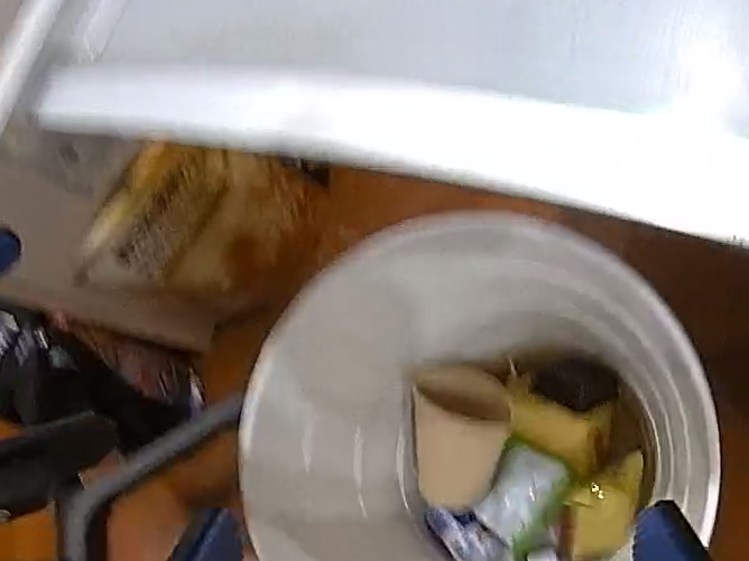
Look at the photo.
Query: How much is the width of the brown paper cup at pixel (460, 405)?
Result: Maybe 0.070m.
Query: depth check: the brown paper cup at pixel (460, 405) vs the round white bin at pixel (472, 284), which is farther
Result: The brown paper cup lies farther out.
Query: What's the biggest dimension of the brown paper cup at pixel (460, 405)?
Result: Probably 0.112m.
